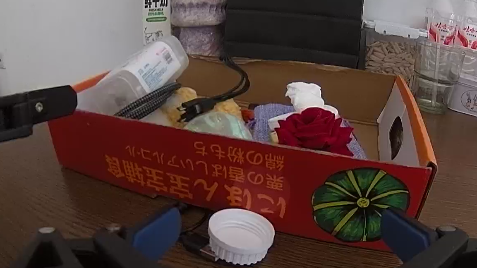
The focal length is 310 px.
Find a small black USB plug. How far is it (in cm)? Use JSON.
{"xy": [198, 245], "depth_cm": 18.2}
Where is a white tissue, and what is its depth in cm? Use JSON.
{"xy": [304, 94], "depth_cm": 26.8}
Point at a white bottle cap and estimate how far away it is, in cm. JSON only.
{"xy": [240, 236], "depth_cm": 17.6}
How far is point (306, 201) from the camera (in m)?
0.186
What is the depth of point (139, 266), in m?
0.065
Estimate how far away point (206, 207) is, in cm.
21.5
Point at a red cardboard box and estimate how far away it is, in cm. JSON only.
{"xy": [215, 168], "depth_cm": 19.2}
